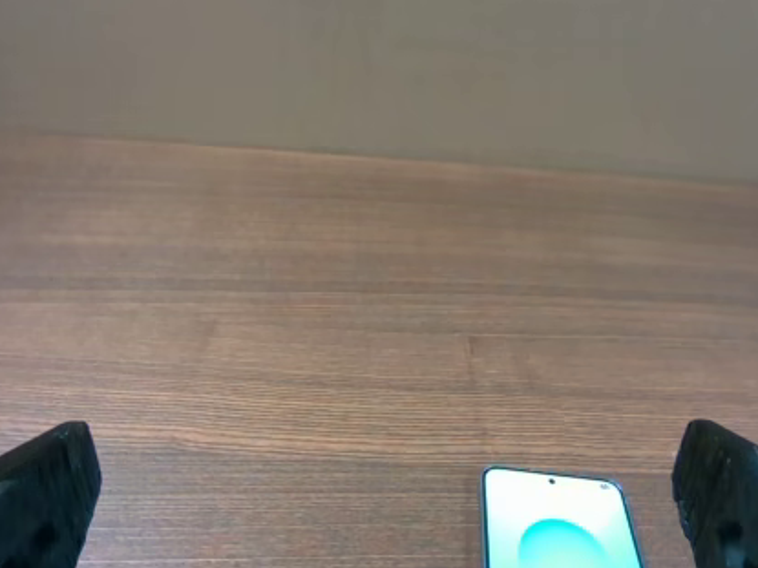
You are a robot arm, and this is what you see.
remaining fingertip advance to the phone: 0.116 m
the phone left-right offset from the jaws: Right by 0.078 m
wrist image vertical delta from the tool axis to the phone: Down by 0.160 m
